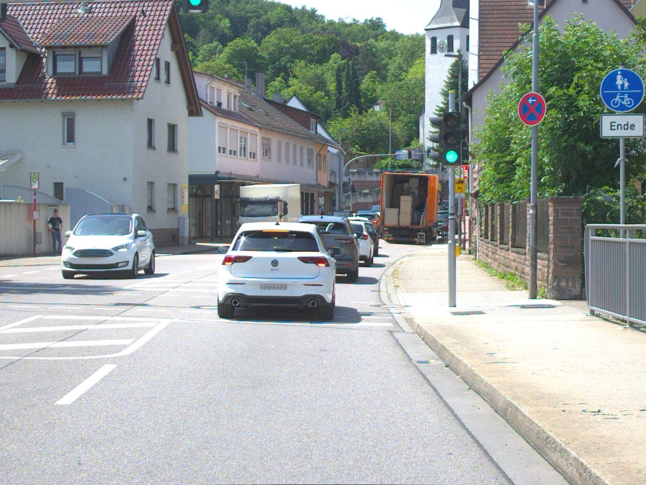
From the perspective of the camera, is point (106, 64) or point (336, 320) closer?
point (336, 320)

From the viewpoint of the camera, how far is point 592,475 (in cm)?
790

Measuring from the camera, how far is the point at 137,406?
36.9 ft

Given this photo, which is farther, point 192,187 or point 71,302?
point 192,187

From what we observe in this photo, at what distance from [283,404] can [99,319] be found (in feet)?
29.6

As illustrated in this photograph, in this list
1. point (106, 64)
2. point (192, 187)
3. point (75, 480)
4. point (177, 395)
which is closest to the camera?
point (75, 480)

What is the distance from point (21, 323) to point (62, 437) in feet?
32.3

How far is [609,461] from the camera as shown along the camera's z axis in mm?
8161

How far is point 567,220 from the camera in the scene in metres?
23.9

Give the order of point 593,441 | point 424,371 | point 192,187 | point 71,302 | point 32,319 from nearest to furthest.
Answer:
point 593,441
point 424,371
point 32,319
point 71,302
point 192,187

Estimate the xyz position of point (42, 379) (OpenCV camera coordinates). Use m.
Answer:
(-2.55, 1.24, 12.58)

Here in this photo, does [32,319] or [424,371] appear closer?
[424,371]

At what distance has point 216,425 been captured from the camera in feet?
33.7

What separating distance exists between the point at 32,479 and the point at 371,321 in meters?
12.7

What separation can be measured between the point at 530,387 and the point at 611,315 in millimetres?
8186

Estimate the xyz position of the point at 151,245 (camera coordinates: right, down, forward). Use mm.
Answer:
(-4231, 63, 34139)

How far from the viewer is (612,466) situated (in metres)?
7.95

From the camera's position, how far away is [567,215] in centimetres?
2389

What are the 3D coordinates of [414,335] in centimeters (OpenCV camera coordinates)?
(124, 124, 1868)

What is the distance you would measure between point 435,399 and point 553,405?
1.66 metres

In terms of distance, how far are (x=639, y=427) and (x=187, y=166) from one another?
59.8 m

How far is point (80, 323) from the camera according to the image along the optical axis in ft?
62.0

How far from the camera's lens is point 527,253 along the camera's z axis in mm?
30336
